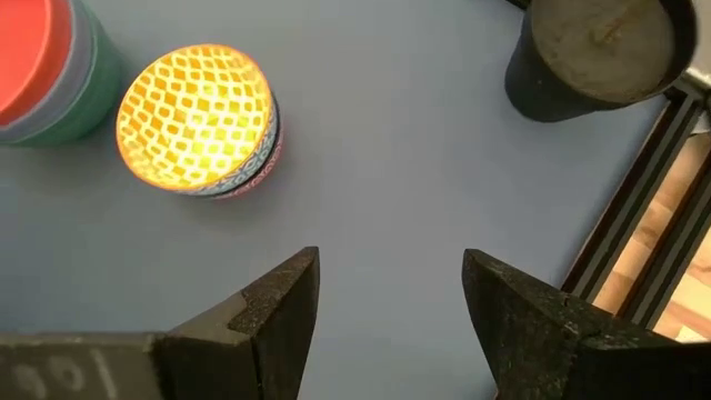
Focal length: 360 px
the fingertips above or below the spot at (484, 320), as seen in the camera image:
above
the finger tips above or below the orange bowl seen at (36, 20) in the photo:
below
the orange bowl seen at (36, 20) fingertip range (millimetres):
309
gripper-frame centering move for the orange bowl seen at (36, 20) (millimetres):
left by 236, up by 86
